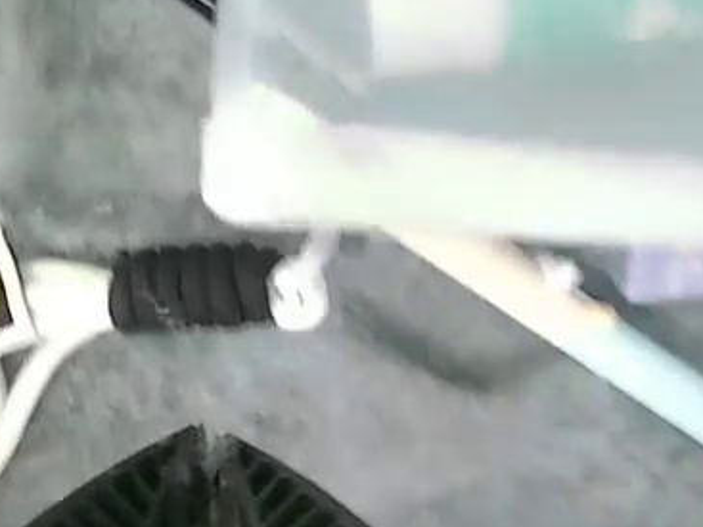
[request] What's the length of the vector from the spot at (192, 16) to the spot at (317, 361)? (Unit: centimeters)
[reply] 7.6
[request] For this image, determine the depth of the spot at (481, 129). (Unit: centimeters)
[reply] 16.9
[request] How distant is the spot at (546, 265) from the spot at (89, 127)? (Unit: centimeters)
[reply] 9.4
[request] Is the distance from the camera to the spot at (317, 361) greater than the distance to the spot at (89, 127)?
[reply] yes
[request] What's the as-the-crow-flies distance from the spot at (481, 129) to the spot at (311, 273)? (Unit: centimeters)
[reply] 4.3
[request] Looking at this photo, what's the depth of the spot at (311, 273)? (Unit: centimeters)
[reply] 17.4
